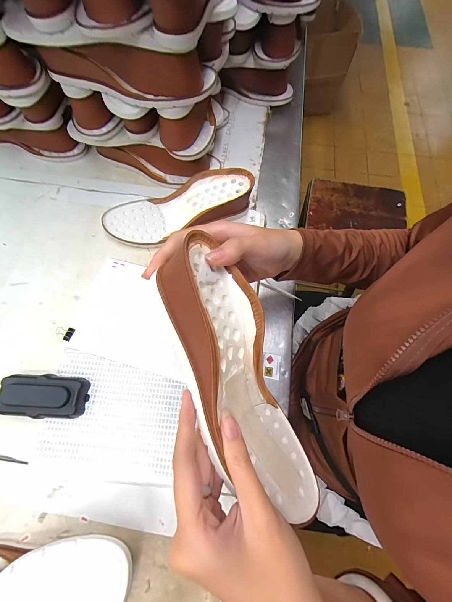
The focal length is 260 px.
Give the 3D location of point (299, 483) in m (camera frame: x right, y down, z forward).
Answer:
(0.066, 0.164, 0.232)

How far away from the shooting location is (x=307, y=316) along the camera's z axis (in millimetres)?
521

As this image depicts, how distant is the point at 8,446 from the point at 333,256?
0.470m

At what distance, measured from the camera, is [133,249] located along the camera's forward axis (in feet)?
1.411

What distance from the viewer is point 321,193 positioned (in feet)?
2.690

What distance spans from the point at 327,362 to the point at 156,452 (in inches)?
9.79

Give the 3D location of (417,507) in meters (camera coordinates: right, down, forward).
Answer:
(0.122, 0.131, 0.165)

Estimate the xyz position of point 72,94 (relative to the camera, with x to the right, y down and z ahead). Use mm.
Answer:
(-231, -311, 388)

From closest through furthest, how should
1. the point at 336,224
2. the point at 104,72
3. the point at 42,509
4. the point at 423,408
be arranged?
the point at 423,408, the point at 42,509, the point at 104,72, the point at 336,224

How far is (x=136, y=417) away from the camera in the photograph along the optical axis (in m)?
0.340

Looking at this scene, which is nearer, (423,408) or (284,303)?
(423,408)

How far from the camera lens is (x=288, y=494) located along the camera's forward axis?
0.217 meters

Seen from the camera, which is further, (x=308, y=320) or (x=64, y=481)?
(x=308, y=320)

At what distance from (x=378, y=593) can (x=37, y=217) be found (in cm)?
63.8

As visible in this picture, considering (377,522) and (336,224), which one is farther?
(336,224)

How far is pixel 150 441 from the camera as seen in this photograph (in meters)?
0.329

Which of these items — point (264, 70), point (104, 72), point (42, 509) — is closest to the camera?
point (42, 509)

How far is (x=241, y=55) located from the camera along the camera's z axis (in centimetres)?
49.5

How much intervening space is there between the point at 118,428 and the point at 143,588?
0.164 m

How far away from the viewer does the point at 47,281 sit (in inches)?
16.22

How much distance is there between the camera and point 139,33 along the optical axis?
11.89 inches

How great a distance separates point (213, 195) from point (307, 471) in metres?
0.389

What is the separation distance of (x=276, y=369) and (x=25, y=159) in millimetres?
614
